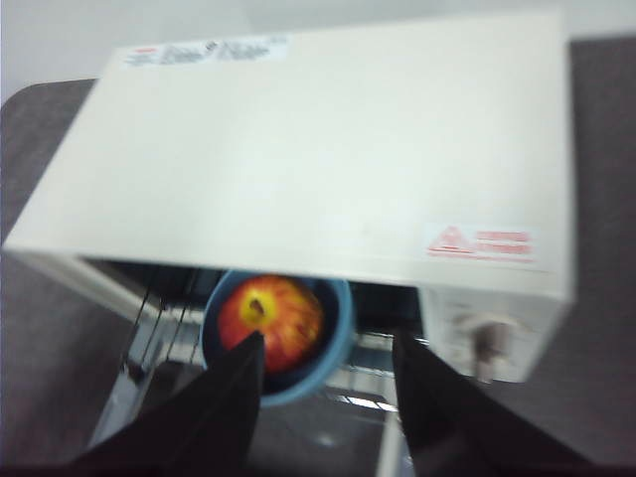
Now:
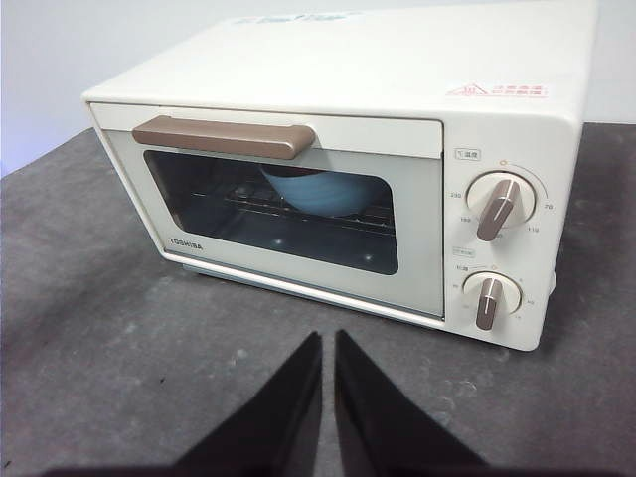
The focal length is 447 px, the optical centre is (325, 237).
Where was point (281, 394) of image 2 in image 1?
on the gripper
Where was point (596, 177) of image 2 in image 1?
hidden
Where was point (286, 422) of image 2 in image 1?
on the gripper
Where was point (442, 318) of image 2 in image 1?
hidden
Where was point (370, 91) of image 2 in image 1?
[343, 244]
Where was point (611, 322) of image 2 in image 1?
[585, 316]
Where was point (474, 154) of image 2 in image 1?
[467, 308]
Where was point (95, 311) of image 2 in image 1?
[99, 395]
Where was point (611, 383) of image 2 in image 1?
[591, 384]
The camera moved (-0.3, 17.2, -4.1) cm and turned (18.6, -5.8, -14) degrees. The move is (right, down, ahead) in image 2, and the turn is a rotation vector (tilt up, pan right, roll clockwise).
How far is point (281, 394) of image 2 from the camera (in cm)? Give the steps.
Same point in image 1: it moves with the camera, so can't triangulate
Estimated depth ≈ 8.7 cm
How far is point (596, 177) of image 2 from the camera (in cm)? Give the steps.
Same point in image 1: hidden, so can't triangulate
Estimated depth ≈ 50.6 cm
